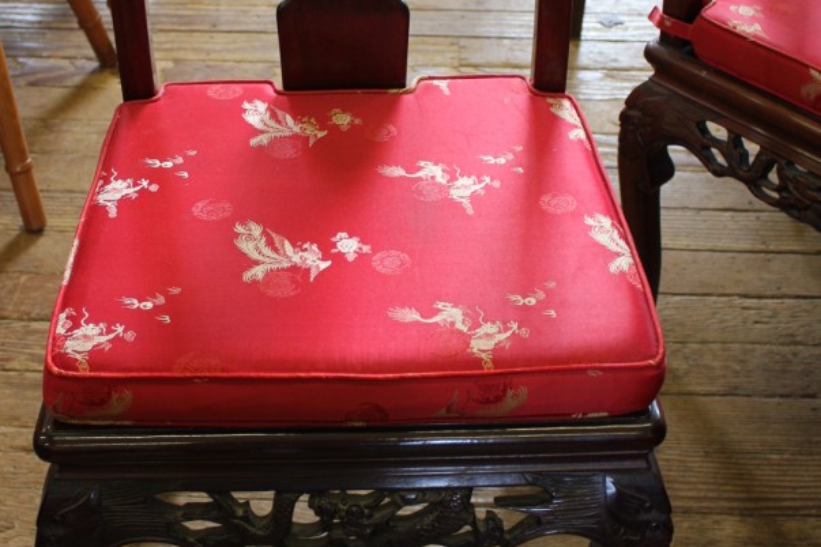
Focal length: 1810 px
I'm curious how long the red silk seat cushion at column 350, row 264 is.
A. 0.5 metres
B. 0.9 metres
C. 1.6 metres
A
Estimate how far from the lens the red silk seat cushion at column 350, row 264 is.
A. 0.5 metres
B. 1.5 metres
C. 0.9 metres
D. 2.6 metres
B
